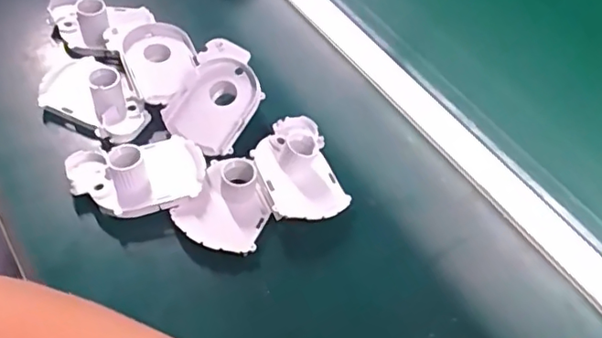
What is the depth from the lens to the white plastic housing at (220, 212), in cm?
43.1
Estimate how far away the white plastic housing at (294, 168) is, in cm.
45.5
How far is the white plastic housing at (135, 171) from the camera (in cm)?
43.4
